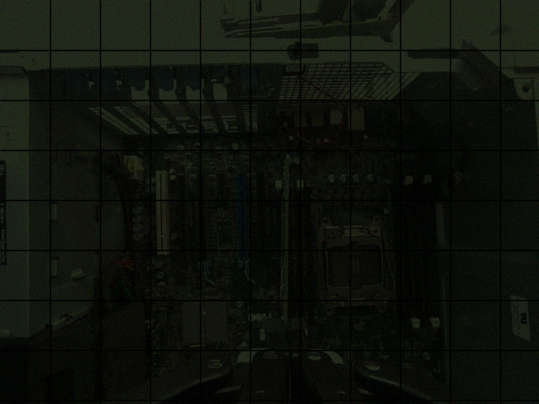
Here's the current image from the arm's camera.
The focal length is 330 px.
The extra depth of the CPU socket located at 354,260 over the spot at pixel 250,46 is 143 millimeters.
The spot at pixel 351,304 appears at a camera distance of 344 millimeters.
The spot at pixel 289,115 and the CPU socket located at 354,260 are 167 millimeters apart.
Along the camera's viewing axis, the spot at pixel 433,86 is 263 millimeters out.
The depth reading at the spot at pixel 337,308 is 347 millimeters.
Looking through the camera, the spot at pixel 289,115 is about 349 millimeters away.
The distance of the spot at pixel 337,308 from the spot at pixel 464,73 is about 242 millimeters.
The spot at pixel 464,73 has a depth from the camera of 226 millimeters.
